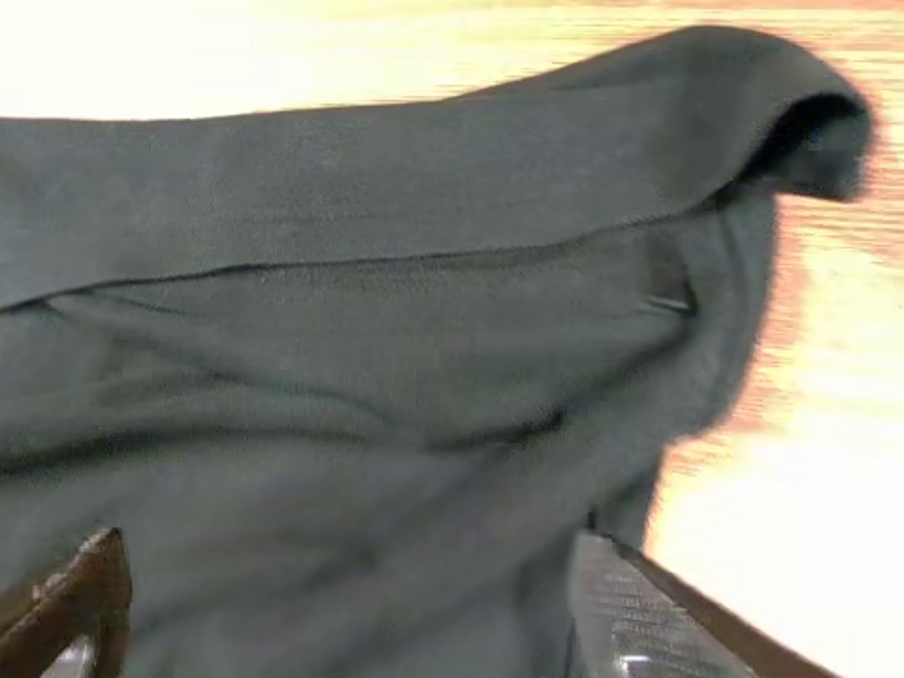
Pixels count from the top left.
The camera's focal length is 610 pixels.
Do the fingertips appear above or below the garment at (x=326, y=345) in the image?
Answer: The fingertips appear below the garment at (x=326, y=345) in the image.
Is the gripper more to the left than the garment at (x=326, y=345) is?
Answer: No
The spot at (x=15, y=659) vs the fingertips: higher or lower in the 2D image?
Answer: In the 2D image, the spot at (x=15, y=659) appears lower than the fingertips.
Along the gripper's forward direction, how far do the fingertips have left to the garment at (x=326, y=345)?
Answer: 10.6 cm ahead.
